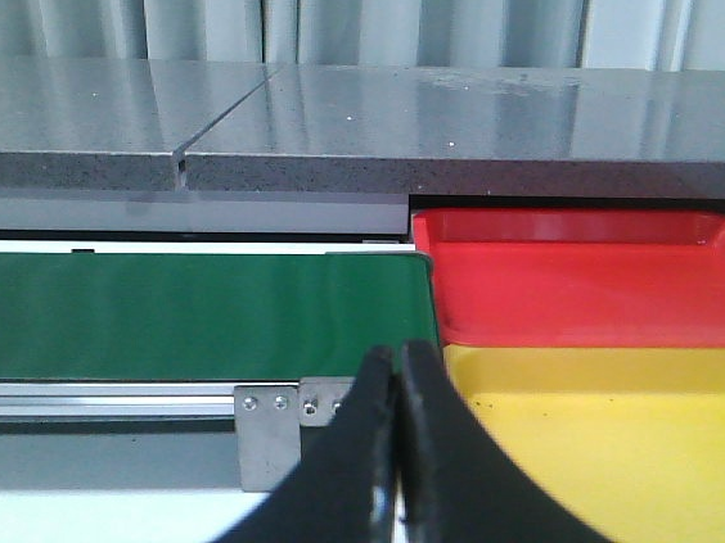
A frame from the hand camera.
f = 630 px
As the wrist camera sees it, which direction, left or right, takes the gripper away from contact with the green conveyor belt located at (71, 317)?
(A) right (B) left
(A) right
If air were blown at the yellow tray located at (676, 446) from the photo's middle outward, which way would the yellow tray located at (676, 446) be pushed, right or left?
(A) left (B) right
(B) right
Say someone nudges the yellow tray located at (676, 446) straight away from the middle of the picture. Would it slide right or left?
(A) left (B) right
(B) right
